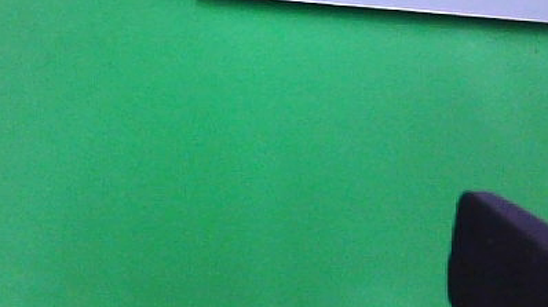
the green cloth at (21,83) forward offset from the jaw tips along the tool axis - 0.33m.
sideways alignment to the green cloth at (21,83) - Left by 0.11m.
